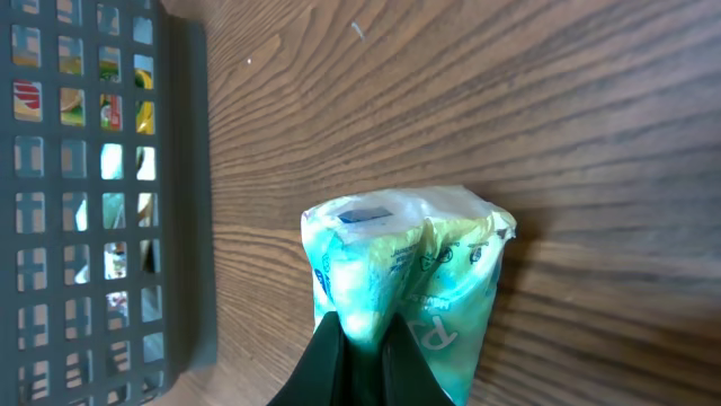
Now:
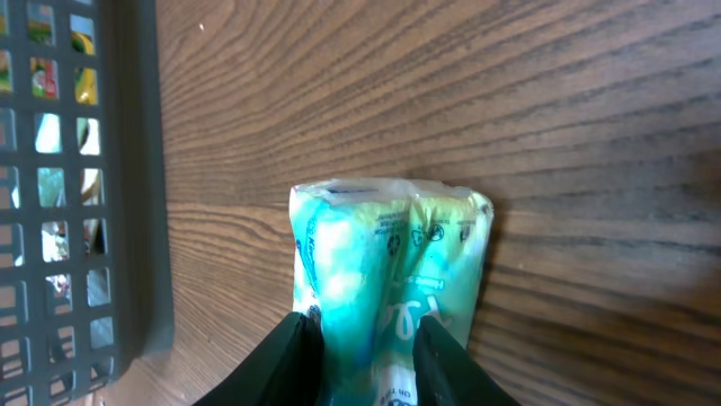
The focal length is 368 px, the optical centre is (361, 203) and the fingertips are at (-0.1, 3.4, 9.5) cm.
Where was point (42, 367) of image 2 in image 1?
[101, 378]
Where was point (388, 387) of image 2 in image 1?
out of view
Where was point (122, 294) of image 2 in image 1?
[171, 311]
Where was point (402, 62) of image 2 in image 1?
[445, 97]
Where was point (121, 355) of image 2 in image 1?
[169, 370]
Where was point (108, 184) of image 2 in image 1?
[161, 206]
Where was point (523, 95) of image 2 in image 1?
[567, 131]
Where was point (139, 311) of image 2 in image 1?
[186, 329]
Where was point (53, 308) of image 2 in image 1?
[109, 322]
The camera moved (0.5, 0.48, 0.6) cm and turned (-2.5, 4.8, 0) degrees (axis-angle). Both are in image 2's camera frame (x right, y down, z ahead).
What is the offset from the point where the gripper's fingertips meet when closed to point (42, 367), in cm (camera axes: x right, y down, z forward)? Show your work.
Same point in image 1: (101, 378)
Lens distortion: small
With the camera's turn undone = (101, 378) rotated by (2.5, -4.8, 0) degrees = (58, 369)
Parallax in x = 58 - 42 = 16 px
Pixels from centre = 58 - 361 = -303 px
Depth = (focal length · move right - pixels from centre · move ahead) / parallax = (368 · 0.5 - (-303) · 0.6) / 16 = (184 - (-181.8)) / 16 = 365.8 / 16 = 22.9 cm
Right of the camera ≈ -20.2 cm
Down from the camera ≈ 10.3 cm
Offset = (right, down, depth) - fingertips = (-20.2, 10.3, 22.9) - (-0.1, 3.4, 9.5) = (-20.1, 6.9, 13.4) cm
Would closing now pinch that exact spot? no
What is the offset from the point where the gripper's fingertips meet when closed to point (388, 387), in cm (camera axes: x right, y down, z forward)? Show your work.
Same point in image 1: out of view, so can't triangulate
Depth ≈ 9.3 cm
Right of the camera = (x - centre x) · depth / focal length = (388 - 361) · 9.3 / 368 = 0.7 cm
Down from the camera = (y - centre y) · depth / focal length = (387 - 203) · 9.3 / 368 = 4.7 cm
Offset = (right, down, depth) - fingertips = (0.7, 4.7, 9.3) - (-0.1, 3.4, 9.5) = (0.8, 1.3, -0.2) cm
Would closing now pinch that exact spot? maybe
